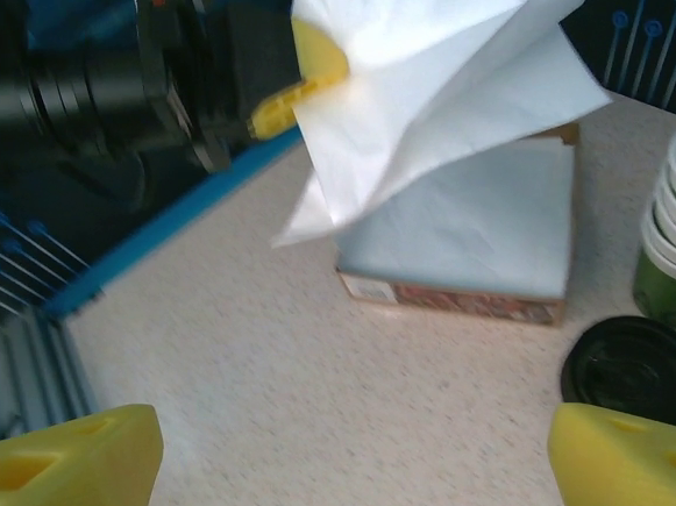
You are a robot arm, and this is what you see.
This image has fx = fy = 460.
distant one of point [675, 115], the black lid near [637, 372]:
point [675, 115]
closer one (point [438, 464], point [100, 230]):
point [438, 464]
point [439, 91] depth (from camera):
21.1 cm
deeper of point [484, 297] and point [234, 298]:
point [234, 298]
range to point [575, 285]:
42.8 cm
